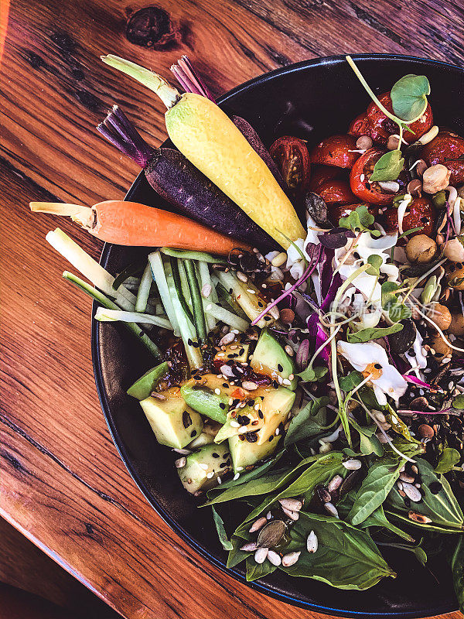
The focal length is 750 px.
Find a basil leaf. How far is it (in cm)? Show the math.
Location: (336, 553)
Endpoints: (291, 535), (393, 576)
Apparent size = sqrt((393 - 291)**2 + (576 - 535)**2) = 110 px
Actual size ~ 4.4 cm
Distance from the camera = focal length * actual size / apparent size = 750 * 4.4 / 110 = 30.0 cm
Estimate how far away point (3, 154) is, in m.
0.354
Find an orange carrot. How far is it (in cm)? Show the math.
Location: (141, 226)
Endpoints: (30, 204), (250, 247)
Apparent size = sqrt((250 - 30)**2 + (247 - 204)**2) = 224 px
Actual size ~ 9.4 cm
Distance from the camera = focal length * actual size / apparent size = 750 * 9.4 / 224 = 31.5 cm
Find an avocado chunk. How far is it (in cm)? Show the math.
Location: (258, 416)
Endpoints: (215, 442), (294, 393)
Apparent size = sqrt((294 - 215)**2 + (442 - 393)**2) = 93 px
Actual size ~ 3.7 cm
Distance from the camera = focal length * actual size / apparent size = 750 * 3.7 / 93 = 29.8 cm
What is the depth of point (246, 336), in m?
0.318
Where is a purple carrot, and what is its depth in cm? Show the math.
Location: (183, 182)
Endpoints: (104, 121), (270, 249)
Apparent size = sqrt((270 - 104)**2 + (249 - 121)**2) = 210 px
Actual size ~ 8.8 cm
Distance from the camera = focal length * actual size / apparent size = 750 * 8.8 / 210 = 31.4 cm
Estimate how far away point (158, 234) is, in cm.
32.0
